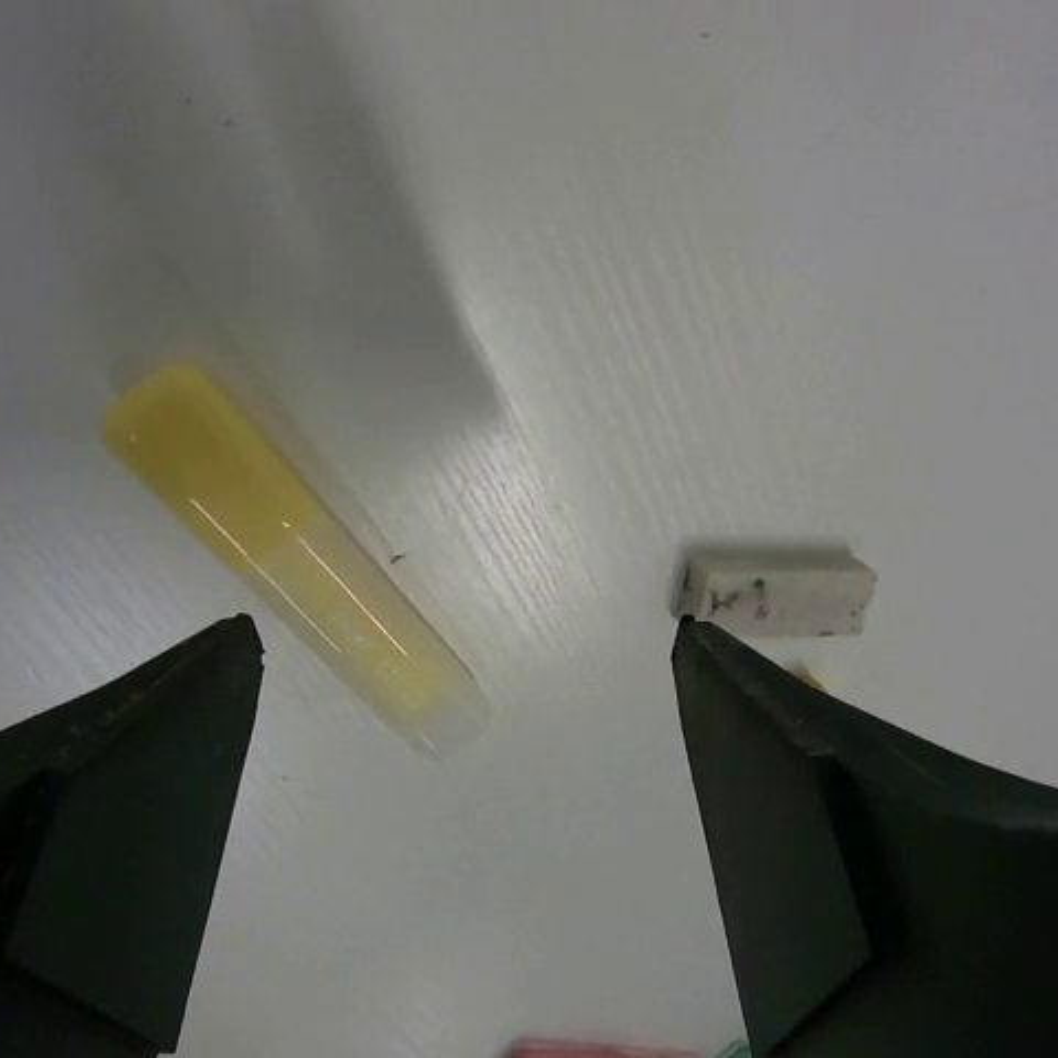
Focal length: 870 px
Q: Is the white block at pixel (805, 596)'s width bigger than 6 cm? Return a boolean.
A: False
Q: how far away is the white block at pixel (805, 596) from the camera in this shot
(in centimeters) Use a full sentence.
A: The z-distance from the camera to the white block at pixel (805, 596) is 23.8 cm.
